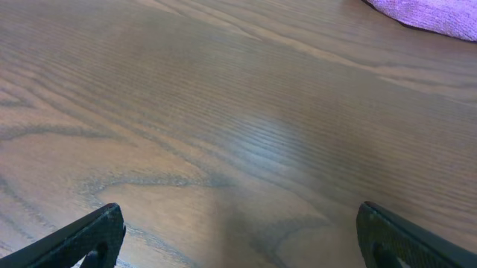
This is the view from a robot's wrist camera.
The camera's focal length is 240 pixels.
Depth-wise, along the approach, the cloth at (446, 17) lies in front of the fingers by 27.1 centimetres.
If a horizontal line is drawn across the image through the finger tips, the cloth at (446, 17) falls above it.
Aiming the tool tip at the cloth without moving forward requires 26.7 centimetres to the right and 7.8 centimetres up.
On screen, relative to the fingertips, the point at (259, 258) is lower.
